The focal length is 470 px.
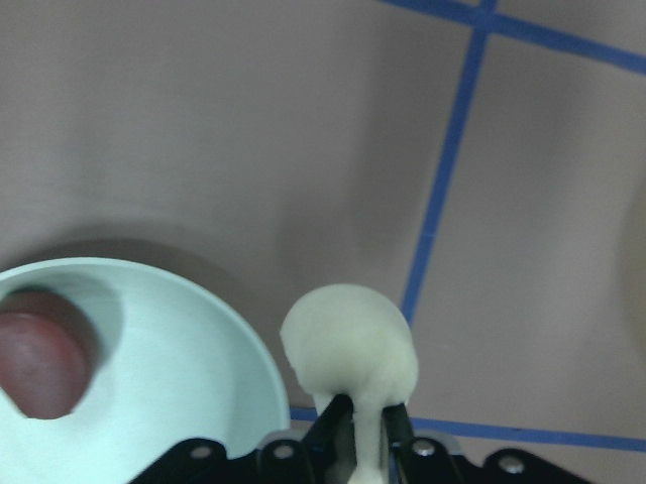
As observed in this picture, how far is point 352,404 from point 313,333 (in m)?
0.028

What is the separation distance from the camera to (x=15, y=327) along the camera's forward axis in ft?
0.713

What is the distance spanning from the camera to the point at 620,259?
29.4 cm

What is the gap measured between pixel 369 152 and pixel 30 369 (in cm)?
20.0

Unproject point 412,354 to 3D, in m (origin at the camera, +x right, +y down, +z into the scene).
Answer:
(0.027, 0.037, 0.151)

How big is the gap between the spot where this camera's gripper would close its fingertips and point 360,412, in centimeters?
2.5

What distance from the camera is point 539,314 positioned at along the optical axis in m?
0.294

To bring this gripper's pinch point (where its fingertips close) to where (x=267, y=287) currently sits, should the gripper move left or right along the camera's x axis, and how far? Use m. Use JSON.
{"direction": "left", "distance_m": 0.046}

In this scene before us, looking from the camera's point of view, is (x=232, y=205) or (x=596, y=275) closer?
(x=232, y=205)

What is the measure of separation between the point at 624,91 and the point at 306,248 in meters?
0.205

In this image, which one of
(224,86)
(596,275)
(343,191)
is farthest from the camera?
(596,275)

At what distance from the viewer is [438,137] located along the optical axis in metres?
0.259

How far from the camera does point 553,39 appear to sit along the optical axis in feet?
0.839

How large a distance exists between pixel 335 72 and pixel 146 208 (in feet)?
0.401

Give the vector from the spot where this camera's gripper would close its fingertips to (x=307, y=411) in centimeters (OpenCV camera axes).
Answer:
(-2.4, 4.5, 12.2)

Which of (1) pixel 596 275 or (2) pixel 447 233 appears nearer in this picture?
(2) pixel 447 233

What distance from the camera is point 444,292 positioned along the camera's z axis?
28.2 centimetres

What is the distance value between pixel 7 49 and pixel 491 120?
0.248 metres

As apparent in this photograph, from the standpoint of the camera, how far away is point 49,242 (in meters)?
0.243

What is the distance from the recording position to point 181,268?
0.256 m

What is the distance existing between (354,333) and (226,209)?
130 millimetres

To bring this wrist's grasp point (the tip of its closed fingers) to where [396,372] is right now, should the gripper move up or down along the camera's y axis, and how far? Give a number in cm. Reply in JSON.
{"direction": "up", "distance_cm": 1.8}

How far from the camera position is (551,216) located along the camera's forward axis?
280mm

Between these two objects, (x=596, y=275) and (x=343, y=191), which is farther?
(x=596, y=275)

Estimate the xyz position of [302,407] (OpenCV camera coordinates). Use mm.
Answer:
(-15, 101, 281)

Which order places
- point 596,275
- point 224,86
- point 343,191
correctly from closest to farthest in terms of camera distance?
point 224,86 → point 343,191 → point 596,275

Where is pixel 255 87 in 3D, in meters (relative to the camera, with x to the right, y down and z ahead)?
(-0.037, -0.079, 0.240)
